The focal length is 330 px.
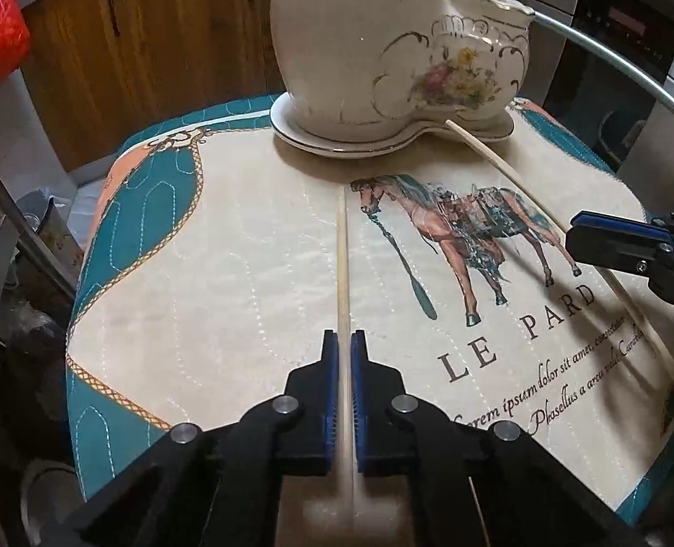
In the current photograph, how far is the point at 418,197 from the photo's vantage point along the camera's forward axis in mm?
182

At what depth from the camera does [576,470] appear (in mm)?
95

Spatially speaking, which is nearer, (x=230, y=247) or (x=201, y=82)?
(x=230, y=247)

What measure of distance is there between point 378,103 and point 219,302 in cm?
12.9

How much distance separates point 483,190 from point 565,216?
2.59 inches

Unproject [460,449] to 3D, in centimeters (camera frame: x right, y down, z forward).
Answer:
(2.7, 4.0, 6.1)

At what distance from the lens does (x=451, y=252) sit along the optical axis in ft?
0.529

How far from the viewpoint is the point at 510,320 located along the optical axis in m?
0.140

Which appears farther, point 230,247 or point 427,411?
point 230,247

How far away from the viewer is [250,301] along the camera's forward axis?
0.141 m

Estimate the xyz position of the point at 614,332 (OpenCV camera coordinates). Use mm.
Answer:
(159, 35, 134)

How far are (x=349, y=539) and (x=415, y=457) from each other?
2.34 inches

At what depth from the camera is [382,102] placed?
0.510ft

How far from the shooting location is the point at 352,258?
0.157 metres

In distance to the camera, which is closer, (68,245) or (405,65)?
(405,65)

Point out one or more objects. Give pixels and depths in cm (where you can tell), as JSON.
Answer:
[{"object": "quilted horse-print mat", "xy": [240, 245], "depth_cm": 15.8}, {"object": "white ceramic two-pot utensil holder", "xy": [388, 49], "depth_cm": 12.4}, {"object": "wooden chopstick", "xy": [343, 255], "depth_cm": 15.5}, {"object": "oven handle bar", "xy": [636, 76]}]

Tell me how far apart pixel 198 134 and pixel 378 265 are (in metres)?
0.166

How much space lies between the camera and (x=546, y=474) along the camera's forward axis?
49mm
